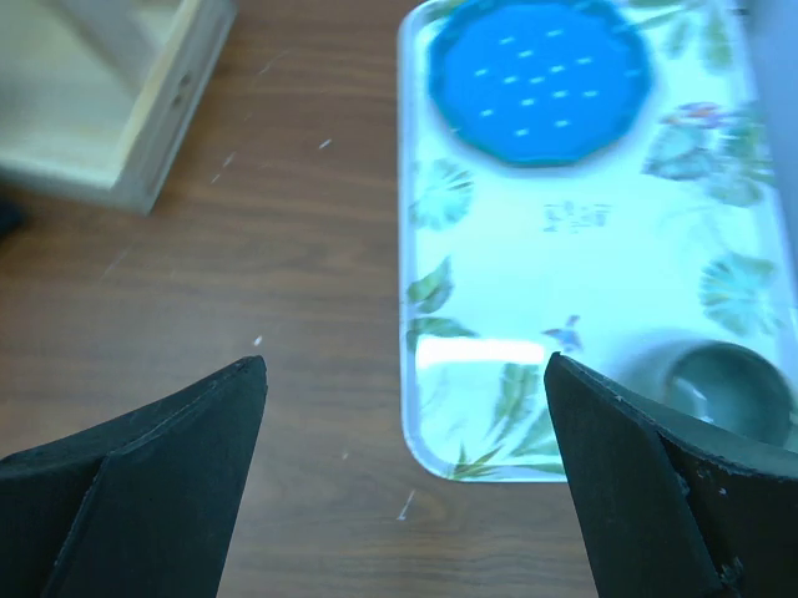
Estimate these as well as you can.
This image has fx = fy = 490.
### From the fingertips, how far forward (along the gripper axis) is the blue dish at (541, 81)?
14.2 inches

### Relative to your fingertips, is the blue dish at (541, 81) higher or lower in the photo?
higher

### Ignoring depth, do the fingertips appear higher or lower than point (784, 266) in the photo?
lower

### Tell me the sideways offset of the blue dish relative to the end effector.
4.8 inches to the right

